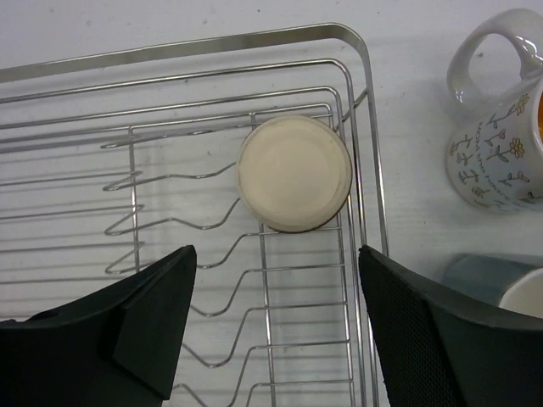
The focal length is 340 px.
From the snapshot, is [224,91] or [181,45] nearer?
[181,45]

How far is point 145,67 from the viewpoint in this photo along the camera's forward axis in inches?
12.42

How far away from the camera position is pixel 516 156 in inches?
7.12

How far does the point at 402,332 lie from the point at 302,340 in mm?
204

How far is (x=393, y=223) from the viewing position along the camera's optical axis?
28.2 centimetres

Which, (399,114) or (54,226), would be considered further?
(54,226)

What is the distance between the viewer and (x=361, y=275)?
0.466 feet

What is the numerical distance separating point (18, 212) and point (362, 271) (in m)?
0.345

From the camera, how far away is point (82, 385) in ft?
0.208

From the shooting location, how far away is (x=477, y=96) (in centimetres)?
25.0

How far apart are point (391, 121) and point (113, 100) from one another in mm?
259

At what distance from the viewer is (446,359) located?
2.82 inches

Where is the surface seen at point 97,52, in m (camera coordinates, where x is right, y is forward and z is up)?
(-0.176, 0.323, 0.153)

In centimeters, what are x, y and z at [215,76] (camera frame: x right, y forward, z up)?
(-5.8, 30.6, 12.2)

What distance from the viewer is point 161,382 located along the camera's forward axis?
10.4 cm

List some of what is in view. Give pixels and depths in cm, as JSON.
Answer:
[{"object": "cream cup", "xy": [294, 173], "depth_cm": 18.1}, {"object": "rack", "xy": [254, 41], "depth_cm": 19.6}]

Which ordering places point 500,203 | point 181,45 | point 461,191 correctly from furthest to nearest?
1. point 461,191
2. point 500,203
3. point 181,45

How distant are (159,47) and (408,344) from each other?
0.665 ft
